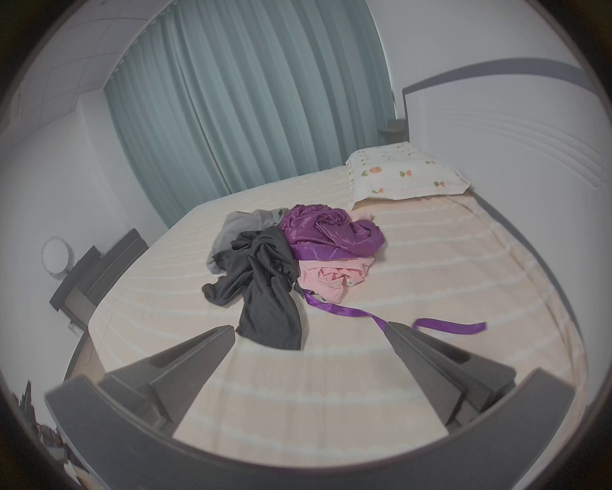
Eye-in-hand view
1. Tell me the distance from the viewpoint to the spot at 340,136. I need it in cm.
Close to 121.8 centimetres.
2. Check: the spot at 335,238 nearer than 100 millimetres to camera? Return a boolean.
False
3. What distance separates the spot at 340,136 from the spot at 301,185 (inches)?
roughly 27.1 inches
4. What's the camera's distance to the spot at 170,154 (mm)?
It's roughly 1452 millimetres from the lens.
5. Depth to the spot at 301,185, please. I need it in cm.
Looks like 95.4 centimetres.
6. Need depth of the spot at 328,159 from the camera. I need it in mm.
1339 millimetres.
